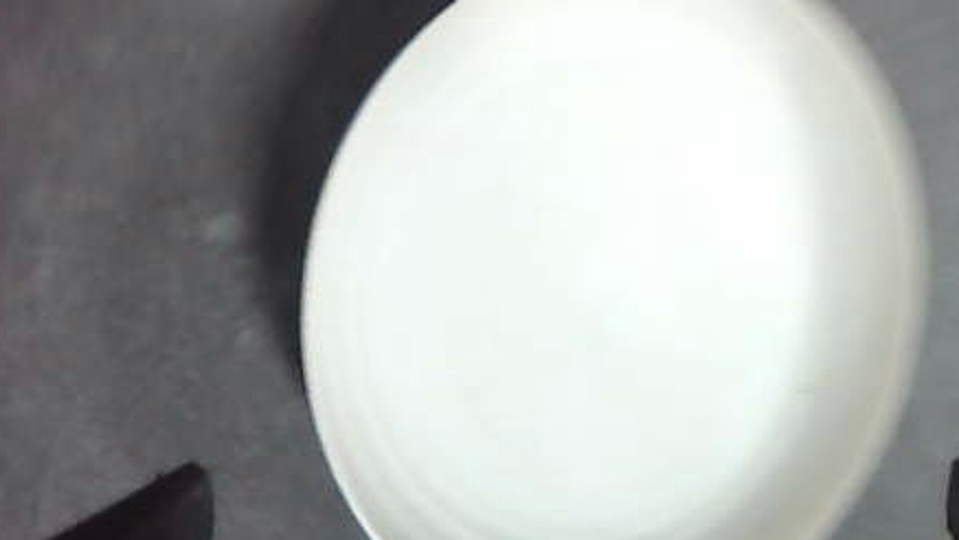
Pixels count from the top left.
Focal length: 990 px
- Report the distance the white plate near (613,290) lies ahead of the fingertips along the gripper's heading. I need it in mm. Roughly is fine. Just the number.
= 182
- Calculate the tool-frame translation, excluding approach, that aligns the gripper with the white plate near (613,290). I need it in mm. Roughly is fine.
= right 8, then down 51
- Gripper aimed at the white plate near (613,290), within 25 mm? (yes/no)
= No.
